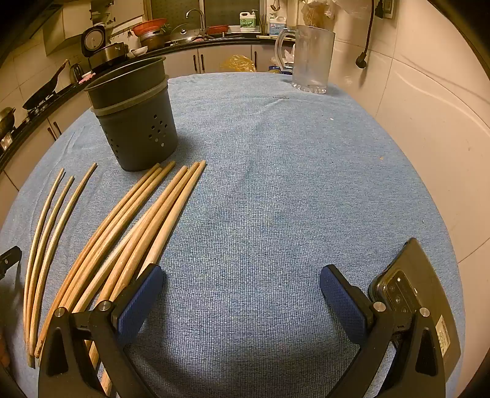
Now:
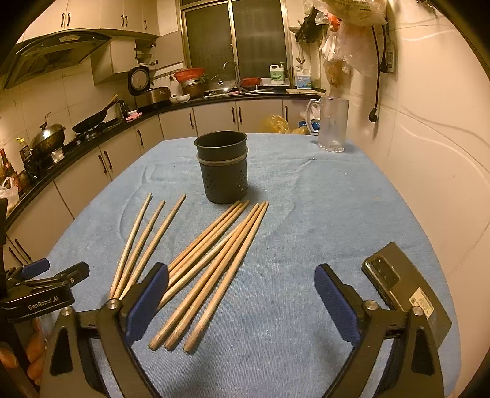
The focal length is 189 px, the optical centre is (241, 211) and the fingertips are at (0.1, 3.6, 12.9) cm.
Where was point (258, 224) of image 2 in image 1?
[184, 201]
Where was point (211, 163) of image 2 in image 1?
[104, 111]
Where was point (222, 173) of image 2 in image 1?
[126, 125]
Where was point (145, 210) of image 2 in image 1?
[53, 195]
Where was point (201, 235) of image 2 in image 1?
[96, 232]
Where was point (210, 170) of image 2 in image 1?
[107, 124]
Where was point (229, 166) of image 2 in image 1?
[131, 110]
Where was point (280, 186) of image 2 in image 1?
[229, 134]
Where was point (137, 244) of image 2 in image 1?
[40, 249]
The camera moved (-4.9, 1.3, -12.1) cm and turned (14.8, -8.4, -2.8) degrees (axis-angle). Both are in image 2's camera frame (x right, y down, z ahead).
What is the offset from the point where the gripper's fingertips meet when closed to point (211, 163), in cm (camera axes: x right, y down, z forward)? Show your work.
Same point in image 1: (104, 111)
Lens distortion: too large to triangulate
Estimated depth ≈ 25.8 cm
Right of the camera ≈ -4.3 cm
Down from the camera ≈ -6.7 cm
Offset = (right, down, depth) - fingertips = (-4.3, -6.7, 25.8) - (0.1, 3.6, 12.9) = (-4.4, -10.3, 12.9) cm
Would closing now pinch that exact spot? no
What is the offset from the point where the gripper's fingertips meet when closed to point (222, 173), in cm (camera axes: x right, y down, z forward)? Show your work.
Same point in image 1: (126, 125)
Lens distortion: too large to triangulate
Estimated depth ≈ 27.0 cm
Right of the camera = (x - centre x) · depth / focal length = (222 - 241) · 27.0 / 189 = -2.7 cm
Down from the camera = (y - centre y) · depth / focal length = (173 - 211) · 27.0 / 189 = -5.4 cm
Offset = (right, down, depth) - fingertips = (-2.7, -5.4, 27.0) - (0.1, 3.6, 12.9) = (-2.8, -9.0, 14.1) cm
Would closing now pinch that exact spot? no
